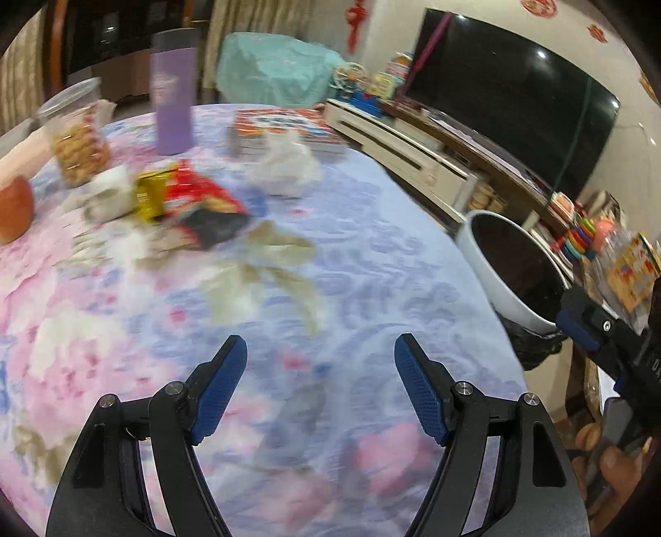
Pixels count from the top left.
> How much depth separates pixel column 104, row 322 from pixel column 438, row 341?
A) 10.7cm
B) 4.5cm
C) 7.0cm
B)
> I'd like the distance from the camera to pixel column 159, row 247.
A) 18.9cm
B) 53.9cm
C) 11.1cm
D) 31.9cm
A)
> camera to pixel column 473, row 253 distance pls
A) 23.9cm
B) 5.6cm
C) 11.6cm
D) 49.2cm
A)
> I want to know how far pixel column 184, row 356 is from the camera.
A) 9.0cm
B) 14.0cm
B)
